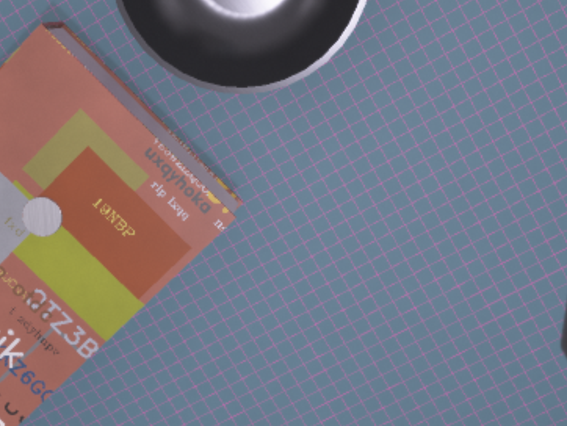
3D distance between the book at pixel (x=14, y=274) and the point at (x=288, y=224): 5.5 inches.
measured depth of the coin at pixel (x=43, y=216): 16.0 inches.
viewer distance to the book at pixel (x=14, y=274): 16.4 inches.
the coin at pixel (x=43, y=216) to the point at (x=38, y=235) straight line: 0.4 inches.
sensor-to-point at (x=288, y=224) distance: 17.0 inches.
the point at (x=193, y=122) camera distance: 16.6 inches.
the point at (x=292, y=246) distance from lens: 17.2 inches.
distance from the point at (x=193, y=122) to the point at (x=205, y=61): 1.5 inches.
